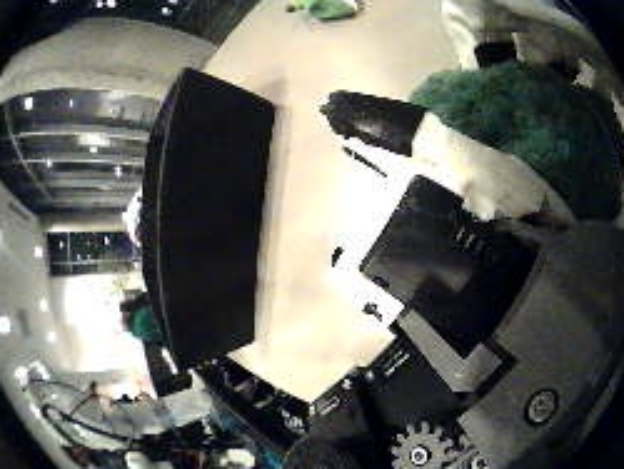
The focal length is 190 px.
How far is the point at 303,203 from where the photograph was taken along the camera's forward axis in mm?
215

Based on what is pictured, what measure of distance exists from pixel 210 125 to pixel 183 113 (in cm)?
3.5

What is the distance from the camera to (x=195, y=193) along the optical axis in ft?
0.595

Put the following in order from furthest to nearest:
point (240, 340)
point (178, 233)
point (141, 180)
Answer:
point (141, 180), point (240, 340), point (178, 233)

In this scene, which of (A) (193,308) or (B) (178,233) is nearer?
(B) (178,233)

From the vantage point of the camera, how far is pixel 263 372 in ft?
0.949

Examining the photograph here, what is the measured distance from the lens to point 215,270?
0.218 metres

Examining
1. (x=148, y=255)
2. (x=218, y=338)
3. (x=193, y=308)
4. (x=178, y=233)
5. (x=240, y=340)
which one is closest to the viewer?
(x=178, y=233)

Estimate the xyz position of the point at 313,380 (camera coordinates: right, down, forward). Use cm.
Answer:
(0.2, 19.7, 21.5)

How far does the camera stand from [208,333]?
22.0 cm

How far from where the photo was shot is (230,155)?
0.204m

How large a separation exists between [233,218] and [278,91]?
0.206 m

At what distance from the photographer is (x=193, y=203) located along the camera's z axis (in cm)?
18.1

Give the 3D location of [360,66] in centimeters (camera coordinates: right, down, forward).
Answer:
(5.4, -18.4, 15.6)

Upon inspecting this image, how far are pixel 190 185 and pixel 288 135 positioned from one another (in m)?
0.137

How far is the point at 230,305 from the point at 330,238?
0.570 ft

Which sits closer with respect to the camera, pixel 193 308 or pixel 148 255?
pixel 193 308

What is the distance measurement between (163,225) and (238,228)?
9.4 centimetres

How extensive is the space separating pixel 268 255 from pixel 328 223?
0.110 metres

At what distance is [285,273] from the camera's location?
0.237 meters

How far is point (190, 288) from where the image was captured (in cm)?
19.4

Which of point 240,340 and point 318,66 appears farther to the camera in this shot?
point 240,340

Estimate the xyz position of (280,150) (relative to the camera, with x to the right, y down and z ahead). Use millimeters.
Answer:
(-42, -113, 237)
